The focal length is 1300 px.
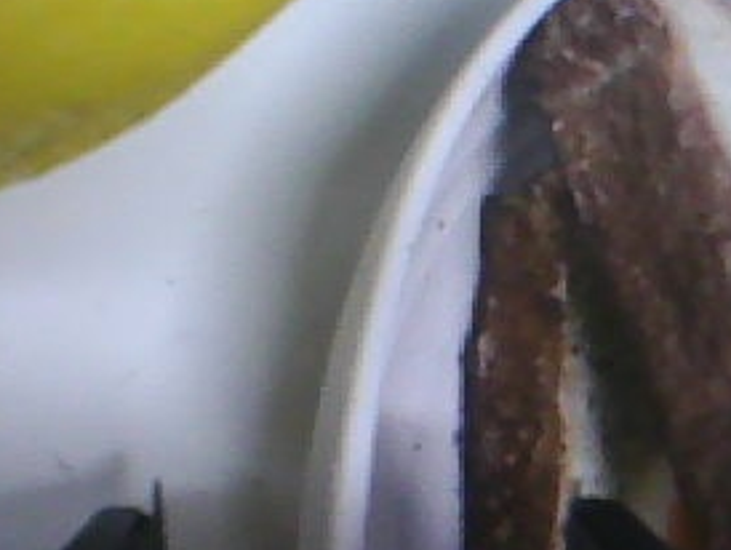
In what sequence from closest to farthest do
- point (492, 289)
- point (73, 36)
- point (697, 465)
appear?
1. point (73, 36)
2. point (697, 465)
3. point (492, 289)

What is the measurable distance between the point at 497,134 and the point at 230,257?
0.036 meters

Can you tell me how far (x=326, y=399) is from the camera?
0.424 ft

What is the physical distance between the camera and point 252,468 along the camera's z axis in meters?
0.147

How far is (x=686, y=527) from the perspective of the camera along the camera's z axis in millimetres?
138

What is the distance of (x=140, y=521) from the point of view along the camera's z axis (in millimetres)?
113

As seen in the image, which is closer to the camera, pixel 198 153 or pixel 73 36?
pixel 73 36

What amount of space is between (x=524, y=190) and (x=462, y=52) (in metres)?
0.036

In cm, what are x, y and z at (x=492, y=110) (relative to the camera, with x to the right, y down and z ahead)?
(1.5, -2.0, 15.8)

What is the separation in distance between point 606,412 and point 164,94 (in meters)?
0.068

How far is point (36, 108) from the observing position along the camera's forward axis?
91mm

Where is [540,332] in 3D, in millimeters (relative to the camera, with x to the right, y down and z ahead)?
(20, 7, 150)

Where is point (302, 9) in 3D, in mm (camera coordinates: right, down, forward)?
(-8, -34, 167)

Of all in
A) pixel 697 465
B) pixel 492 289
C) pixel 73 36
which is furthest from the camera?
pixel 492 289

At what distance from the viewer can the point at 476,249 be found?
16.4 centimetres

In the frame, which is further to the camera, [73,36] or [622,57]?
[622,57]

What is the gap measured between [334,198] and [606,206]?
0.035 metres

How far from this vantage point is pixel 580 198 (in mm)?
150

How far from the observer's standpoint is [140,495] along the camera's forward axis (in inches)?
5.42

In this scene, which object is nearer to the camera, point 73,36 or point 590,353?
point 73,36

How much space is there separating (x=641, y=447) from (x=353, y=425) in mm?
38

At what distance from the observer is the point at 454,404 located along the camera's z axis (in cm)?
15.9
